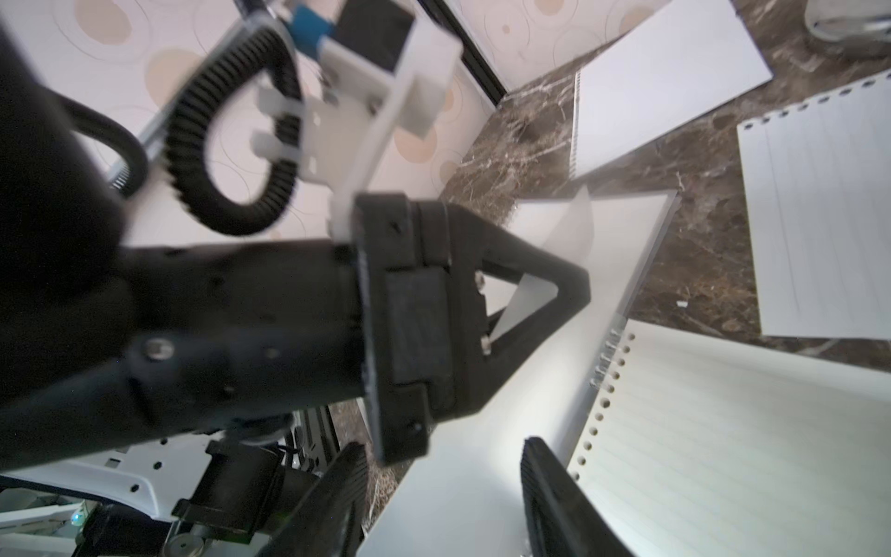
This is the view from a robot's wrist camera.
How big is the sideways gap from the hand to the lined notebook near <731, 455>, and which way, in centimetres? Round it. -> 15 centimetres to the right
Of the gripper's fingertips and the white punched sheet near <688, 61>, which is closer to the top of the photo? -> the white punched sheet near <688, 61>
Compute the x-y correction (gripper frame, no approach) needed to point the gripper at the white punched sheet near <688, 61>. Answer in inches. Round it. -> 10 inches to the right, 5 inches up
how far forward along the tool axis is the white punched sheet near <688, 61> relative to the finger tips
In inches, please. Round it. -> around 13 inches
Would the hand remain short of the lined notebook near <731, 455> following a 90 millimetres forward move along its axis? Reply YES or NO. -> NO
